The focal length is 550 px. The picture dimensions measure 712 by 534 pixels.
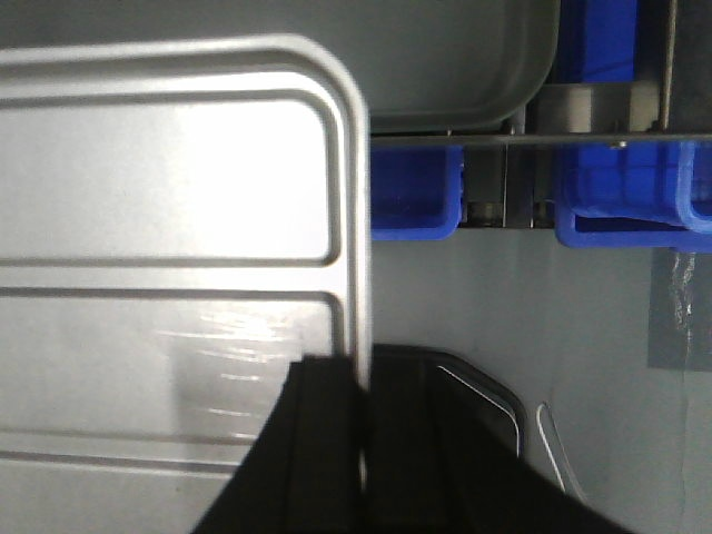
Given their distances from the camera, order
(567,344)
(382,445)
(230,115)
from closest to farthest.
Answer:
(382,445), (230,115), (567,344)

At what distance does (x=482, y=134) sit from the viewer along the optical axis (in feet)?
0.787

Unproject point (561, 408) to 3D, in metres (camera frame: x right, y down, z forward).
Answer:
(0.353, 0.275, 0.955)

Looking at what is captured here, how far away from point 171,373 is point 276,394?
1.24 inches

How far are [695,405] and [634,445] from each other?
125 mm

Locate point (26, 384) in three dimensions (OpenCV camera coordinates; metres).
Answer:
(-0.095, 0.039, 0.161)

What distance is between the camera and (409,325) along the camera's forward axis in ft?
3.343

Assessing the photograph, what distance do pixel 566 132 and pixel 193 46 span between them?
17.1 centimetres

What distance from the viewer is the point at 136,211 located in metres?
0.150

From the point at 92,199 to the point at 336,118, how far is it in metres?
0.070

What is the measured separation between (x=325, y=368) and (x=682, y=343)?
101.1 cm

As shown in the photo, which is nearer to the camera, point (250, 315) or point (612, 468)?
point (250, 315)

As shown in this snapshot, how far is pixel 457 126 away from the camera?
0.793 ft

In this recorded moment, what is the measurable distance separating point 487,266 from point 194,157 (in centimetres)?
85.3

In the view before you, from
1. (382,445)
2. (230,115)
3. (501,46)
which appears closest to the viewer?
(382,445)

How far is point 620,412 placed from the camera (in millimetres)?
951

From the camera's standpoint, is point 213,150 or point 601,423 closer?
point 213,150

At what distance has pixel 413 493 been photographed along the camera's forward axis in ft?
0.255

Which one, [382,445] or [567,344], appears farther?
[567,344]

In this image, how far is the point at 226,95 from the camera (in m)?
0.139

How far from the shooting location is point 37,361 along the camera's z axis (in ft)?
0.524

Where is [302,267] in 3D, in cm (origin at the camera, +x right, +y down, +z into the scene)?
(-1.4, 0.5, 14.4)

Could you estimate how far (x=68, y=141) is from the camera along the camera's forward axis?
14.8 cm
